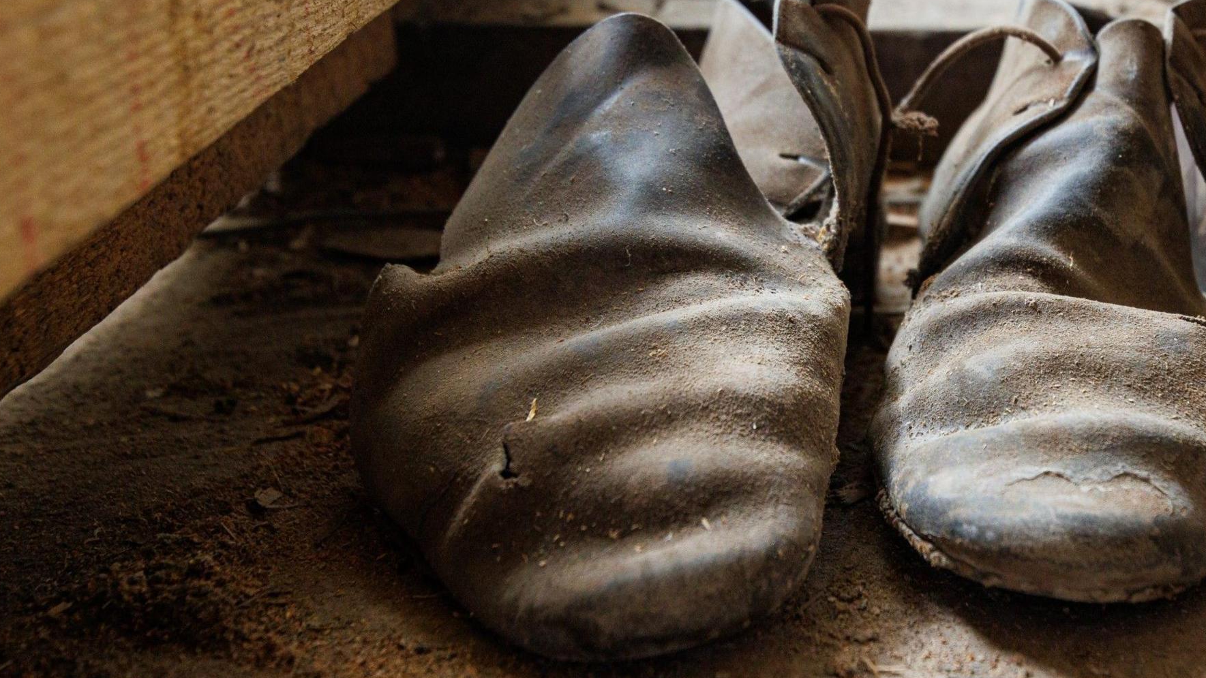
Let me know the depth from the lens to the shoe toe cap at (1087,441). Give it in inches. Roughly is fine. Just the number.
15
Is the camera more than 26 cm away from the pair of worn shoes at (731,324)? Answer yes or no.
Yes.
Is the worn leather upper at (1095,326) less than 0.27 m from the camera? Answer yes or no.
No.
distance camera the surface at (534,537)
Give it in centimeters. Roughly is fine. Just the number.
37
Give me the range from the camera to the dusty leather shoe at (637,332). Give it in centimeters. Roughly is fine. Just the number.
40
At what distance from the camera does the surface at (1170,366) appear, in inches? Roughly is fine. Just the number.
16
